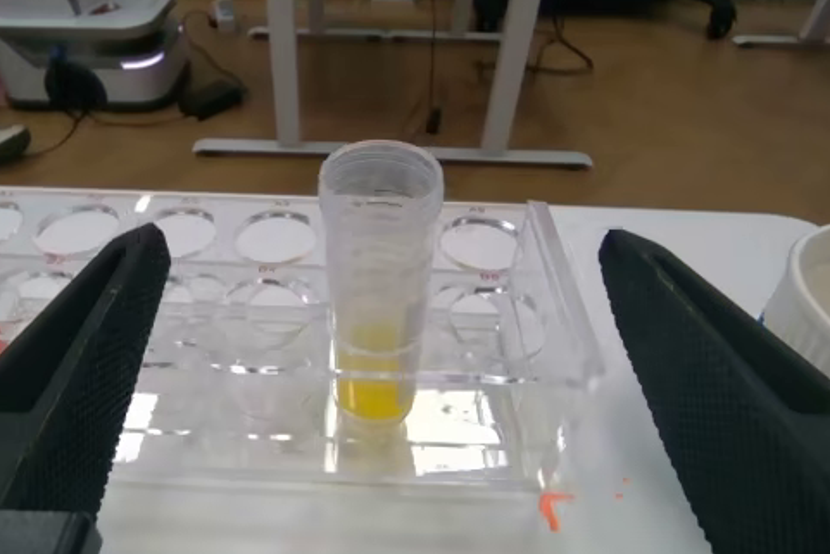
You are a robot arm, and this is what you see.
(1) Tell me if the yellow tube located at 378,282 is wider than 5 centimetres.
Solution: Nope
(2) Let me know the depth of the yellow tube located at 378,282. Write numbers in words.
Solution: Fourteen centimetres
